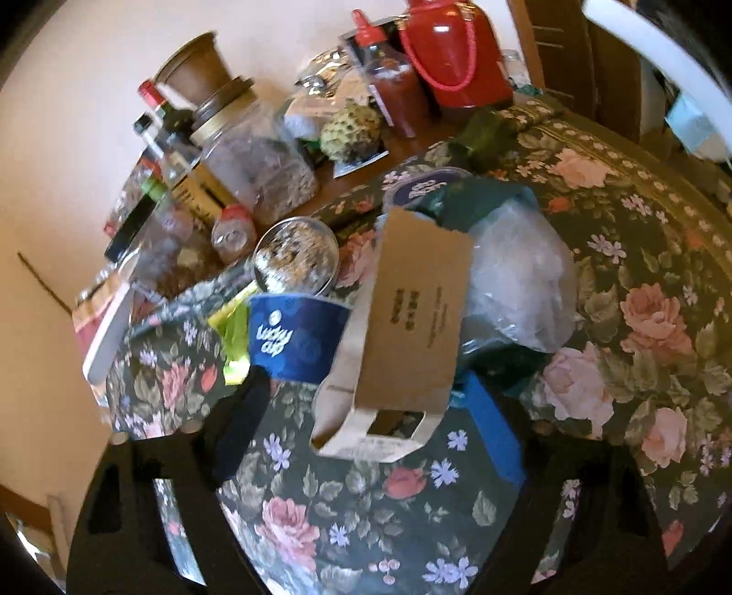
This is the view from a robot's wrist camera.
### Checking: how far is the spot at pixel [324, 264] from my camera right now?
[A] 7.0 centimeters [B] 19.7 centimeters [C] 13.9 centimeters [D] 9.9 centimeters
B

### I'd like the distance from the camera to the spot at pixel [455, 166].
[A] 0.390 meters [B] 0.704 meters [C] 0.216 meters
C

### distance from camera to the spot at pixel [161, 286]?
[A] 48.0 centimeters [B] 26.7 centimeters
B

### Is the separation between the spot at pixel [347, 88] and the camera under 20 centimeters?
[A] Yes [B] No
B

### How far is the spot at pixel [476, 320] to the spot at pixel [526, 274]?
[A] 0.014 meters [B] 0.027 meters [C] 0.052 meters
B

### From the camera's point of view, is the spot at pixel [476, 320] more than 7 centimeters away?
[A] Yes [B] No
A

